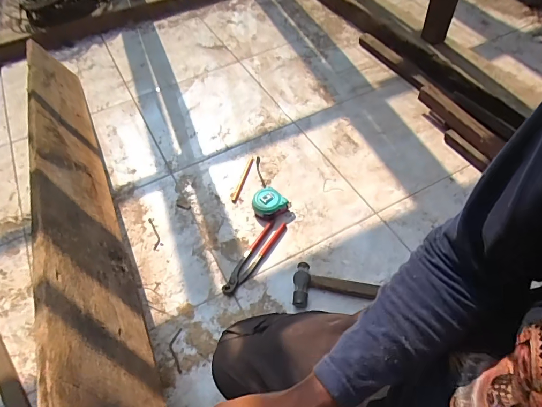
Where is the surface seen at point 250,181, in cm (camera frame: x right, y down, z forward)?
(-5.5, -5.9, 102.5)

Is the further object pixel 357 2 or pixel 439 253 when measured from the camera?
pixel 357 2

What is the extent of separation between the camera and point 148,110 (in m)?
1.264

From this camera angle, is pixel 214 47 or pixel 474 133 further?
pixel 214 47

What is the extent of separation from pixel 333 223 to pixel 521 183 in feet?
2.089

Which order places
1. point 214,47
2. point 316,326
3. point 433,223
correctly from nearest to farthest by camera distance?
point 316,326
point 433,223
point 214,47

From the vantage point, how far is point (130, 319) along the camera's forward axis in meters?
0.612

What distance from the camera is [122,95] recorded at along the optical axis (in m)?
1.320

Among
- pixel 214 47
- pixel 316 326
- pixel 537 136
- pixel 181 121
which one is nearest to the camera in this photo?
pixel 537 136

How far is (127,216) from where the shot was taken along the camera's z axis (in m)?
0.982

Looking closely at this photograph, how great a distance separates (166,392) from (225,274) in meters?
0.264

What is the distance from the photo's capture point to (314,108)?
1.212 meters

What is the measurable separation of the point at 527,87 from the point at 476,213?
3.831ft

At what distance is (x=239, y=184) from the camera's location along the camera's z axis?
3.332ft

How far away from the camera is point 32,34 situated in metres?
1.598

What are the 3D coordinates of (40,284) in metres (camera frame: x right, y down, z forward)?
(-0.316, 0.111, 0.513)

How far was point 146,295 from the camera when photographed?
2.738 feet

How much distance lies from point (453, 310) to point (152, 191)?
851 mm

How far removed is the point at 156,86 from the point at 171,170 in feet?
1.511

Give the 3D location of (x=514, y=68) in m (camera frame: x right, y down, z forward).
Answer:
(0.823, -0.457, 1.268)

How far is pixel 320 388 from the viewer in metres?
0.323

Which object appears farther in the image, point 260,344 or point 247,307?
point 247,307

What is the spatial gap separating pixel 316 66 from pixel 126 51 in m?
0.773
